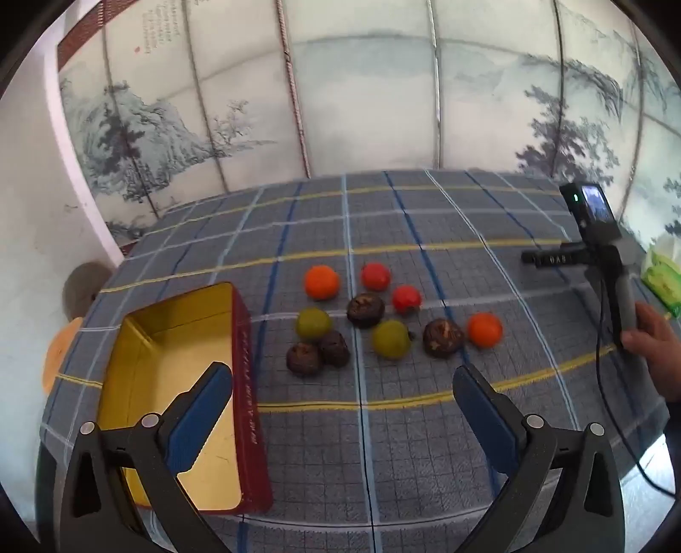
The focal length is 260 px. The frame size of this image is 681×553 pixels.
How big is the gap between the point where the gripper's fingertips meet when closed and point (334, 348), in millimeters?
103

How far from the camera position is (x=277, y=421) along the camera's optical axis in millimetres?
208

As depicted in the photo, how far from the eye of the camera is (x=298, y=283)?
1.057ft

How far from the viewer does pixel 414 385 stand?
0.707 ft

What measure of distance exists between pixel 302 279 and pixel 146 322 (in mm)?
223

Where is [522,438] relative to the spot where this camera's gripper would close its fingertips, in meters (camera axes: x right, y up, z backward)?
(0.050, -0.007, 0.080)

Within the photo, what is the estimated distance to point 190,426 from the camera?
0.210 ft

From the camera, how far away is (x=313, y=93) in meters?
0.692

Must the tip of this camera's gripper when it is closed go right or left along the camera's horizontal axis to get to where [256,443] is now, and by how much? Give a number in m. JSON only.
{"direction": "left", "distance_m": 0.067}

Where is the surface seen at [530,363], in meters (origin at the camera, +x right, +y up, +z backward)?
(0.189, -0.075, -0.203)

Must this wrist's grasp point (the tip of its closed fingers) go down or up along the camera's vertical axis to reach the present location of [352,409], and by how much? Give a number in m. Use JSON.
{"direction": "down", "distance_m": 0.071}

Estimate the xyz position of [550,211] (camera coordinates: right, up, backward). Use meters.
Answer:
(0.400, 0.146, -0.363)

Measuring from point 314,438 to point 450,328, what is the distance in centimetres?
15.7

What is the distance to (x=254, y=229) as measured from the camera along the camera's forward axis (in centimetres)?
42.7

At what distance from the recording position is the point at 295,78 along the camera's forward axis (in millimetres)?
647

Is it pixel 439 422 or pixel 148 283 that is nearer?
pixel 439 422

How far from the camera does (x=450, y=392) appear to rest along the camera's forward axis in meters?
0.204

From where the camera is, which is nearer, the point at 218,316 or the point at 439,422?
the point at 439,422

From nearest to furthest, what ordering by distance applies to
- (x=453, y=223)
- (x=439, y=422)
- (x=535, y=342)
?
(x=439, y=422) → (x=535, y=342) → (x=453, y=223)

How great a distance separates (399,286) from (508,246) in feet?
0.599

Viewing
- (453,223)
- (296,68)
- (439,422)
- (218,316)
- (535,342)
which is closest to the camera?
(439,422)

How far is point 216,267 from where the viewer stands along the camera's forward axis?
372 millimetres

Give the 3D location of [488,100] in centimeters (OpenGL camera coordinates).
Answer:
(52.0, 66.4, -63.5)

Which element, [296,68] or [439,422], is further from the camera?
[296,68]

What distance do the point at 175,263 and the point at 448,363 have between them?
451 mm

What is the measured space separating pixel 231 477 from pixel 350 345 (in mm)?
176

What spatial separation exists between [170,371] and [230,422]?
0.373 ft
